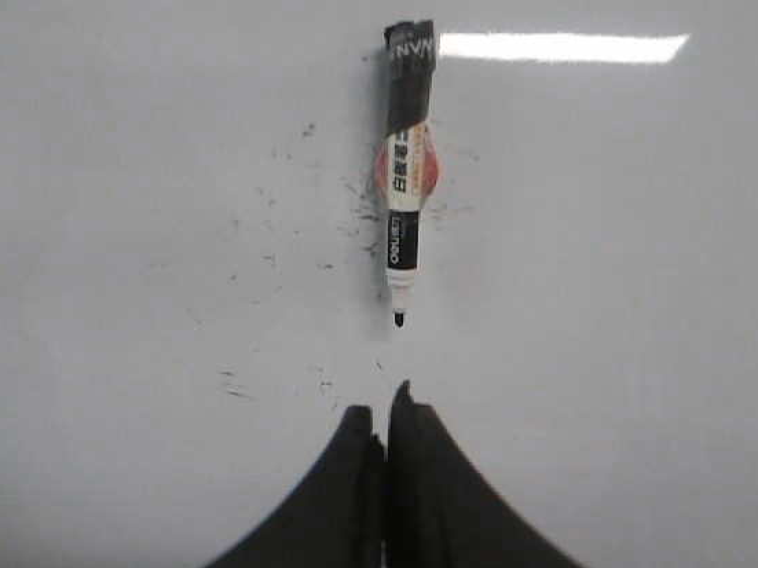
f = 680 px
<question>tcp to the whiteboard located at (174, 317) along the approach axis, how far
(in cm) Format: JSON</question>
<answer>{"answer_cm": 23}</answer>
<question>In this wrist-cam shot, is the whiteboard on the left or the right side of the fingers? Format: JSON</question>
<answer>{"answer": "left"}</answer>
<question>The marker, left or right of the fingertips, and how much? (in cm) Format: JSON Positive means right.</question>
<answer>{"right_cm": 1}</answer>
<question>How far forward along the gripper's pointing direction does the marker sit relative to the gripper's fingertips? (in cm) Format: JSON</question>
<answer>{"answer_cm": 20}</answer>
